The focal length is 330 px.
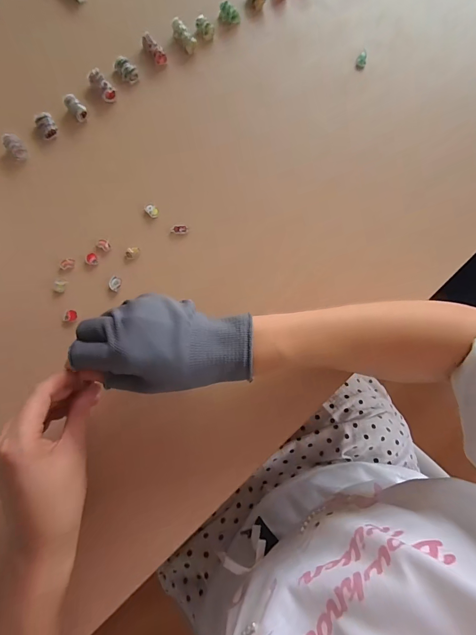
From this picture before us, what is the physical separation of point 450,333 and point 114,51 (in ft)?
1.59

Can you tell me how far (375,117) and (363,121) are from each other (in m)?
0.02

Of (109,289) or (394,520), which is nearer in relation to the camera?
(394,520)

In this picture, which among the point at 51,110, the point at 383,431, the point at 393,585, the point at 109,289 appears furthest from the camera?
the point at 383,431

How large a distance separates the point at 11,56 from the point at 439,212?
1.738ft

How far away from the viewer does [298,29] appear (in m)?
0.41

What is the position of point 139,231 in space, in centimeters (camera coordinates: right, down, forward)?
(-10.4, -9.1, 35.6)

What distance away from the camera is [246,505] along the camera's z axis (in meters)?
0.47

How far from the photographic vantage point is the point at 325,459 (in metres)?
0.48

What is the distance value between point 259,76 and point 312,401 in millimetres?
378

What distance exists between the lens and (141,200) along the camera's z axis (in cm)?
36.5

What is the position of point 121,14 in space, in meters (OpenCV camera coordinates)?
(-0.143, -0.373, 0.411)

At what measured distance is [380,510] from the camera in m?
0.29

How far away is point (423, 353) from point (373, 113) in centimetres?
29.6

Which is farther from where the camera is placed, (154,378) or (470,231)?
(470,231)

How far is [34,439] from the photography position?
0.771 ft

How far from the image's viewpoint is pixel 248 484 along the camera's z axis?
48.4 centimetres

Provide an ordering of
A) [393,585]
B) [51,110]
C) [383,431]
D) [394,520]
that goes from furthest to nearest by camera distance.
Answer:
[383,431]
[51,110]
[394,520]
[393,585]

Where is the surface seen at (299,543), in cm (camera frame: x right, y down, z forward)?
(5.7, 21.0, 31.1)

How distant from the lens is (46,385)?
0.26 meters

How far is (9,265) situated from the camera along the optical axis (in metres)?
0.34

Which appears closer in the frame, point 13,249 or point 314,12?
point 13,249

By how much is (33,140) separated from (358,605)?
509 mm
